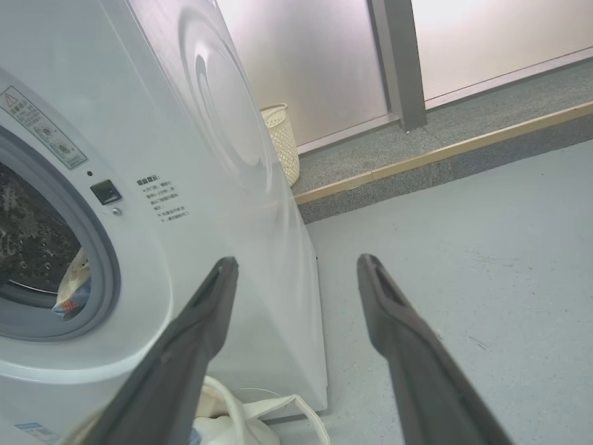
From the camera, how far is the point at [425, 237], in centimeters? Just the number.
81.8
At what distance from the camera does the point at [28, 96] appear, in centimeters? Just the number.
25.0
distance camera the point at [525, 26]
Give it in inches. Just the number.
42.0
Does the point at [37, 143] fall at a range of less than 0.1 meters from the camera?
No.
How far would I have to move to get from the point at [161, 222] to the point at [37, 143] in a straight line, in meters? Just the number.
0.134
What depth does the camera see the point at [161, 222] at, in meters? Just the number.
0.305
